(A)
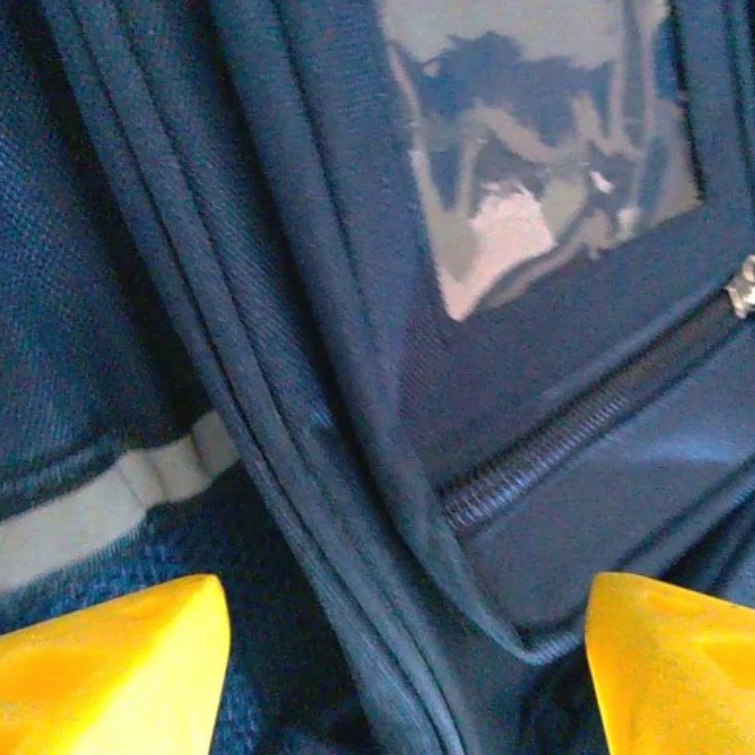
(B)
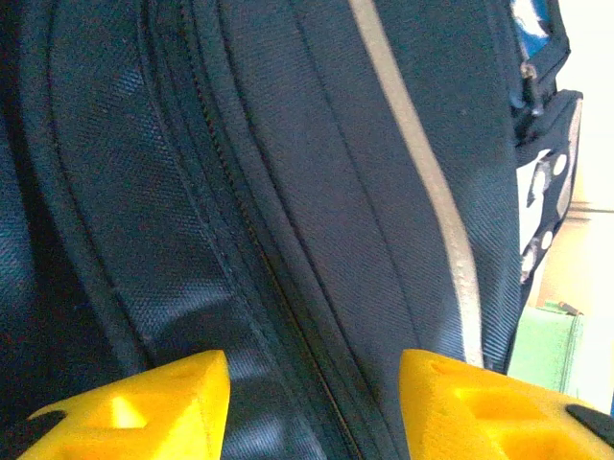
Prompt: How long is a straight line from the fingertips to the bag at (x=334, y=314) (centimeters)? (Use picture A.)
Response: 4.6

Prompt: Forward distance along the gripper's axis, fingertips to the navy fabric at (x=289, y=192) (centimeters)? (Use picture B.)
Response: 1.6

